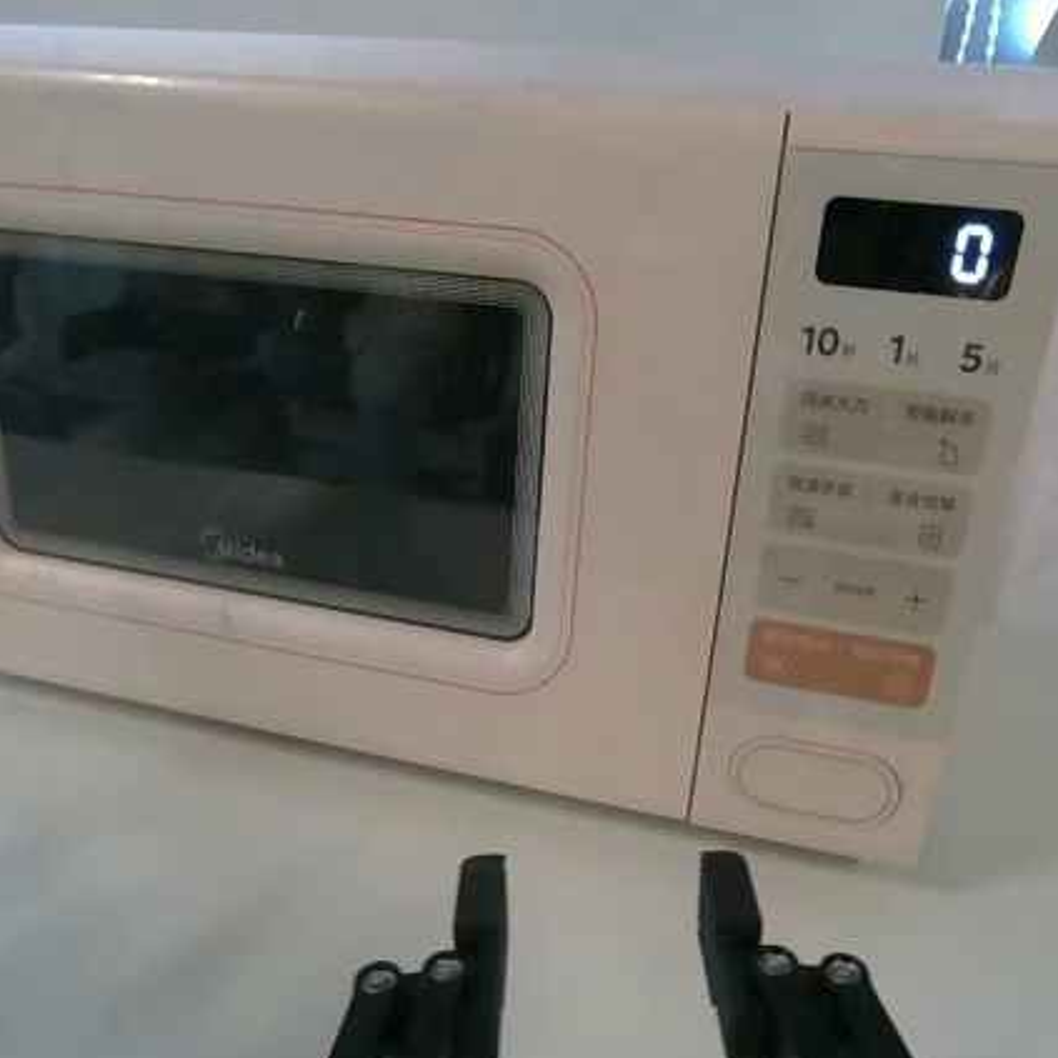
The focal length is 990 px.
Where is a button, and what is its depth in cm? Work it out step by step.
Pixel: (811, 781)
Edges: (728, 764), (898, 795)
Size in the image = √((898 - 728)² + (795 - 764)²) = 173 px
Actual size ≈ 5.8 cm
Depth = focal length × actual size / size in the image = 990 × 5.8 / 173 = 33.2 cm
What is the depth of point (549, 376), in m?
0.313
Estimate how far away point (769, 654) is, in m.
0.324
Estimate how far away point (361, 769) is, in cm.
39.4
